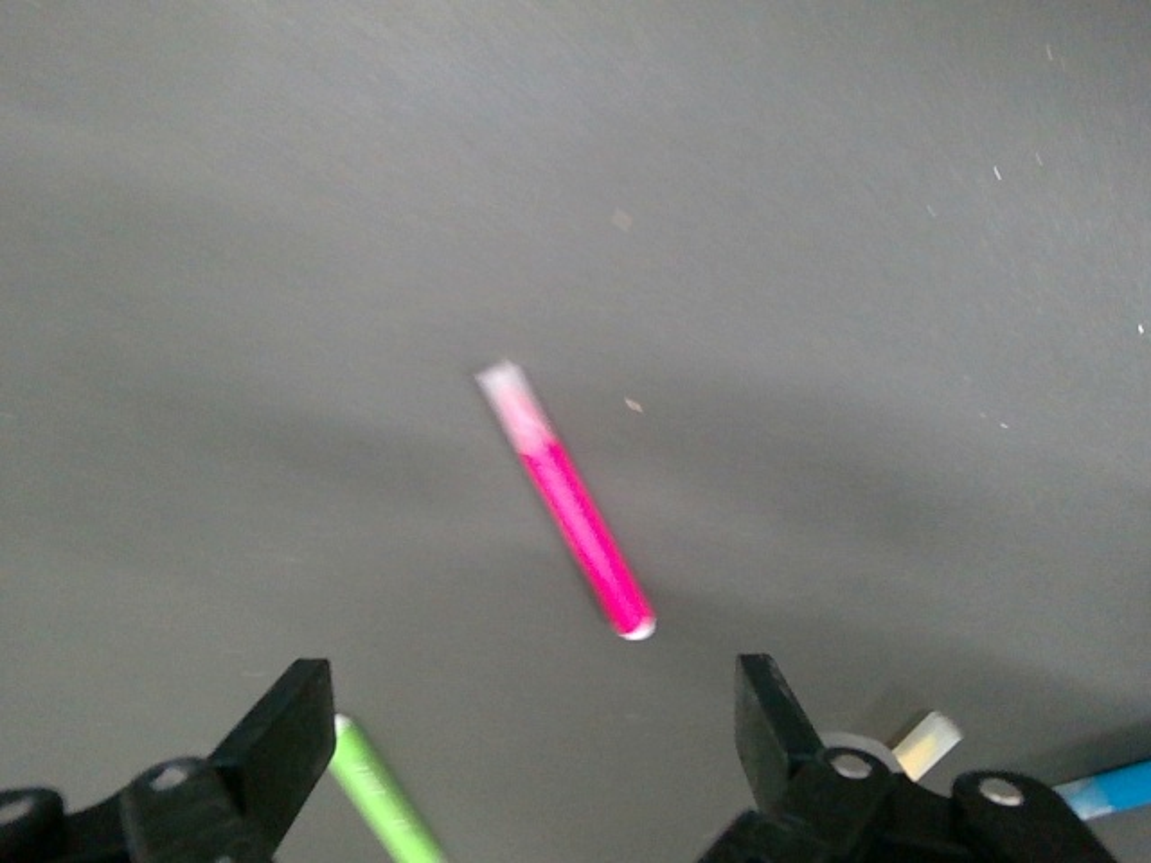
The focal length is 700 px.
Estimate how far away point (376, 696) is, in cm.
33.3
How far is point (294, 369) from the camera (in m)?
0.286
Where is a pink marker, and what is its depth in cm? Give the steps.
Location: (517, 409)
Opposite edges: (495, 367), (643, 636)
Apparent size = sqrt((643 - 495)**2 + (636 - 367)**2) = 307 px
True size ~ 13.2 cm
Distance from the camera = focal length * true size / apparent size = 700 * 13.2 / 307 = 30.1 cm
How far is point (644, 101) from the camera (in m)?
0.248
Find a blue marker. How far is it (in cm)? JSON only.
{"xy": [1121, 790], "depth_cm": 32.2}
